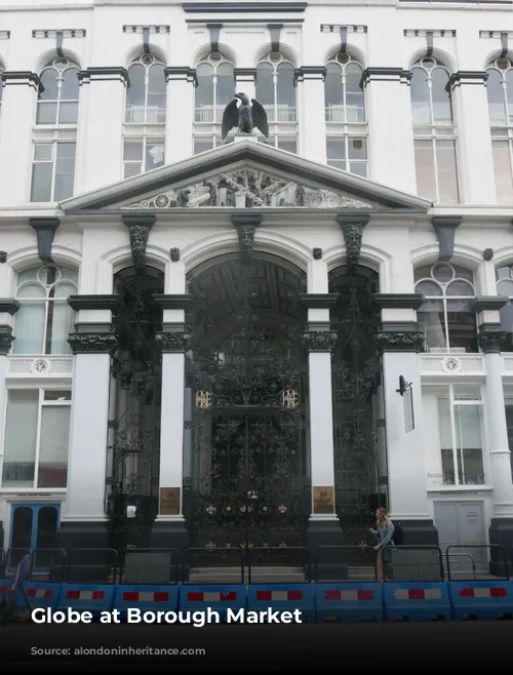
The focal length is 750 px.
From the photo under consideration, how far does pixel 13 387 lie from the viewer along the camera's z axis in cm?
2145

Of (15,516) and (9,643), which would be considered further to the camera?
(15,516)

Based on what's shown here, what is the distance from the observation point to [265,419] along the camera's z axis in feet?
71.6

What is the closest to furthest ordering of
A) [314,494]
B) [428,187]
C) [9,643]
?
1. [9,643]
2. [314,494]
3. [428,187]

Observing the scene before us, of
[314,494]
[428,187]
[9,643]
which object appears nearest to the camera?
[9,643]

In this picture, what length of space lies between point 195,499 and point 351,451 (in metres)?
4.50

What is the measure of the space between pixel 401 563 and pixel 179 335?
8.43 m

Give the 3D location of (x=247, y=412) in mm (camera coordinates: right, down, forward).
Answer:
(-238, 2060, 20453)

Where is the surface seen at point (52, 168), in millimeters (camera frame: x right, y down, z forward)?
(-6343, -5256, 23312)

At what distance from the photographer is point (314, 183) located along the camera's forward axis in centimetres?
2138

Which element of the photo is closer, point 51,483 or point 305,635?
point 305,635

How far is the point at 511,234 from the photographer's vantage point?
22172mm

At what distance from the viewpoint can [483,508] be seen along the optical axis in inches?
811

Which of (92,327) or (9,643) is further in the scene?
(92,327)

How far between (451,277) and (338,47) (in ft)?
27.2

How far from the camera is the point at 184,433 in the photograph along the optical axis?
21047 millimetres

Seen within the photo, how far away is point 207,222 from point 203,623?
467 inches

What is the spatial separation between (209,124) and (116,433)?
9.95 m

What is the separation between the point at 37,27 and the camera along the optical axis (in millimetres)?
24031

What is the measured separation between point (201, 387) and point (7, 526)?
649cm

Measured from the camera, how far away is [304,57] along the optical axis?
23625 mm

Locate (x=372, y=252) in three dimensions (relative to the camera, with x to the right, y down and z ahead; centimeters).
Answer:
(332, -241, 2134)

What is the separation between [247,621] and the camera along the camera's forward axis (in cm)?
1293
